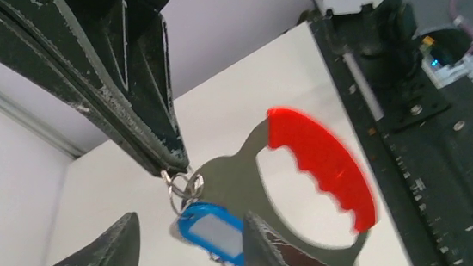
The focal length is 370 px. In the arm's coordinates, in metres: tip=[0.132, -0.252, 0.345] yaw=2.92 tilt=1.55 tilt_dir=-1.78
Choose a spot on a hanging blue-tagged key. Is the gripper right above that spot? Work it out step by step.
Hanging blue-tagged key: pixel (211, 233)
Spot straight below the gripper: (195, 223)
Gap right in the picture ≈ 0.001 m
Gap up in the picture ≈ -0.001 m
Picture right, in the arm's axes = (cos(yaw), sin(yaw)) = (cos(2.92), sin(2.92)) = (-0.976, 0.220)
Picture up, in the arm's axes = (-sin(yaw), cos(yaw)) = (-0.220, -0.976)
Move = gap right × picture right + gap up × picture up = 0.001 × (-0.976, 0.220) + (-0.001) × (-0.220, -0.976) = (-0.001, 0.001) m
Goal = tip + move = (0.132, -0.252) + (-0.001, 0.001) = (0.131, -0.251) m
Distance to move = √((-0.001)² + 0.001²) = 0.001 m
Lined up (within 0.02 m)? 0.001 < 0.02, so yes
